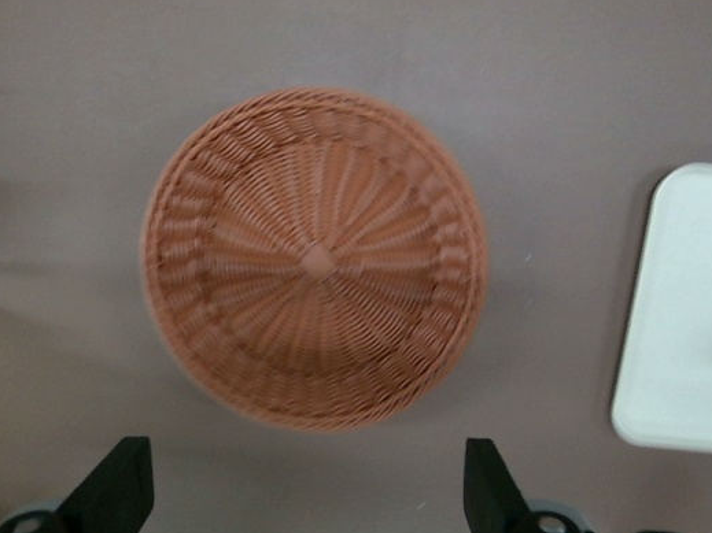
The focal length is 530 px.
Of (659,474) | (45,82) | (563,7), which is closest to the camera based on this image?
(563,7)

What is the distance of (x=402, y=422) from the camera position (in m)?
0.523

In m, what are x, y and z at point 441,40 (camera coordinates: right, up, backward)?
(0.073, 0.196, -0.463)

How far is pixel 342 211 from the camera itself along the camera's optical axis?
48.2cm

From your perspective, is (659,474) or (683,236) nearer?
(683,236)

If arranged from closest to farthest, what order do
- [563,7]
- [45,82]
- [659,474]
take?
[563,7] → [45,82] → [659,474]

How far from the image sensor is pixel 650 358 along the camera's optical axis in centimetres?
49.9

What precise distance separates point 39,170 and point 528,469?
0.555m

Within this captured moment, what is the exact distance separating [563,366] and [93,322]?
45.8cm

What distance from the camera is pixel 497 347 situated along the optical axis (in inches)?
19.91

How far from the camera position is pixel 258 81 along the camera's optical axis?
1.558ft

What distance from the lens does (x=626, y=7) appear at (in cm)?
45.2

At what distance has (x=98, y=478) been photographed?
4.80 inches

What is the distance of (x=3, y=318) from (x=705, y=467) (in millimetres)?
710

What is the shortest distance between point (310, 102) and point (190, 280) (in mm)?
194

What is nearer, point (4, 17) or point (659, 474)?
point (4, 17)

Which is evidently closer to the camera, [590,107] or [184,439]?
[590,107]

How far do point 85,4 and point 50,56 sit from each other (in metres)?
0.057

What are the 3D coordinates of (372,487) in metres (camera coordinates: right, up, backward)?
(0.017, -0.225, -0.536)

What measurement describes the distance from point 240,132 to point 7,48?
238mm

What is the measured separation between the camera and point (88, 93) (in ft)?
1.587

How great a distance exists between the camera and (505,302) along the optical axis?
0.498 m

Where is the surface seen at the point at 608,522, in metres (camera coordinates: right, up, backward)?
(0.255, -0.259, -0.531)
